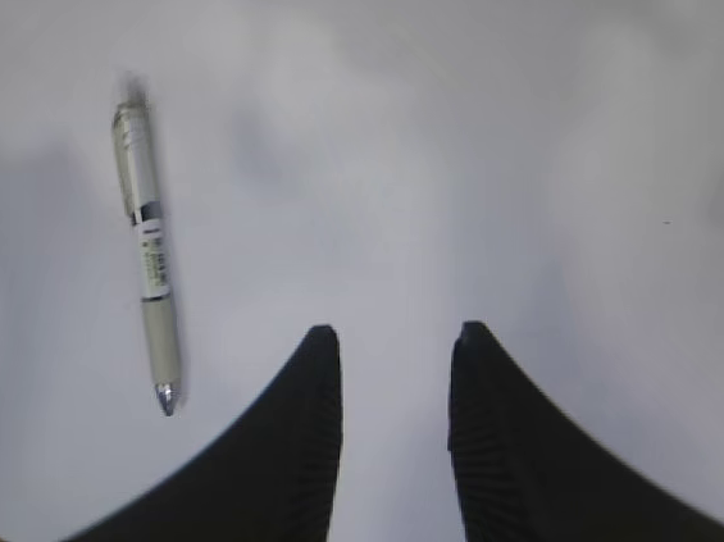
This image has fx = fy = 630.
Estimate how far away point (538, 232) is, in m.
0.255
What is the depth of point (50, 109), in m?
0.283
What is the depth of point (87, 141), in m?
0.282
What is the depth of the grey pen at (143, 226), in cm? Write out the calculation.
Actual size ≈ 14.6 cm
Edges: (126, 89), (168, 416)
Size in pixels = sqrt((168 - 126)^2 + (416 - 89)^2) = 330 px
Depth = focal length * actual size / size in pixels = 630 * 14.6 / 330 = 27.9 cm
